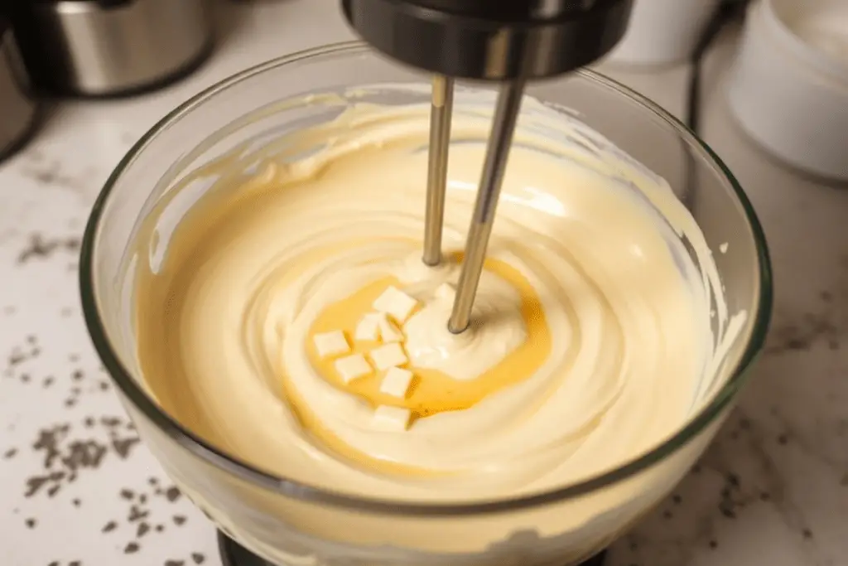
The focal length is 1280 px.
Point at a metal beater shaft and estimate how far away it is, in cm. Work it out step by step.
Position in the image: (487, 203)
Edges: (456, 333), (516, 80)
Apparent size = sqrt((516 - 456)^2 + (333 - 80)^2) = 260 px
Real size: about 9.3 cm
Depth = focal length * real size / apparent size = 1280 * 9.3 / 260 = 45.8 cm
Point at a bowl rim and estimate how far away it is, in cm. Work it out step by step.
Position in the image: (390, 504)
Edges: (84, 316), (751, 361)
Apparent size = sqrt((751 - 84)^2 + (361 - 316)^2) = 669 px
Real size: about 22.9 cm
Depth = focal length * real size / apparent size = 1280 * 22.9 / 669 = 43.8 cm
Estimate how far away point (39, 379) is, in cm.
60.8
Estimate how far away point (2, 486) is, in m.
0.57
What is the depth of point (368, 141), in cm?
64.6
